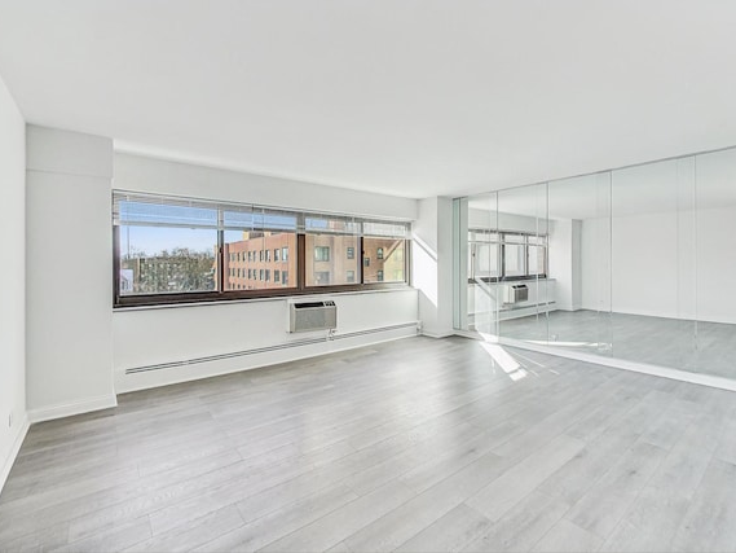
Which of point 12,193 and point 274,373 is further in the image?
point 274,373

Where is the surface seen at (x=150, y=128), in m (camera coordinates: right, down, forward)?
(-1.87, -1.27, 3.20)

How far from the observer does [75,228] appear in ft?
11.0

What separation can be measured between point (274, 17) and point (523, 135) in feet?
7.91

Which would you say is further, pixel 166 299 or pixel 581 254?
pixel 581 254

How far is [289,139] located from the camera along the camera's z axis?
343 centimetres

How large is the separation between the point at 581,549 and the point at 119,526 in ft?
7.49

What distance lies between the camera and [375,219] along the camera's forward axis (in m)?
6.21

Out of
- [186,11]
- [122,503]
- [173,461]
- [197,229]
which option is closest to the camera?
[186,11]

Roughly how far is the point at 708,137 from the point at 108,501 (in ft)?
17.9

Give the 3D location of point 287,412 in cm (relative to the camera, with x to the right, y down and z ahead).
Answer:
(-72, 123, 335)

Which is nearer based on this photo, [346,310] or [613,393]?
[613,393]

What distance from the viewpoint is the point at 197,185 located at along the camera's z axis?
432cm

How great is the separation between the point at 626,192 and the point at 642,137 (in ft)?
4.69

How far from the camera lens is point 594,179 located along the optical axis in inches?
187

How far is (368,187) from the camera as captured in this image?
18.4 feet

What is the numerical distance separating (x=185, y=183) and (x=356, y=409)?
3152 millimetres

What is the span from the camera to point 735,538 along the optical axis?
1754mm

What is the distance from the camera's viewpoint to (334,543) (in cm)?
176

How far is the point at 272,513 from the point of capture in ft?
6.54

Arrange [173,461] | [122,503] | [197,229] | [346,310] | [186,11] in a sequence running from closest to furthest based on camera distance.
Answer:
[186,11], [122,503], [173,461], [197,229], [346,310]

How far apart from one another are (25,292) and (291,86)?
279cm

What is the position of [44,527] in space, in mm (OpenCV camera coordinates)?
(-1657, 1287, 1918)
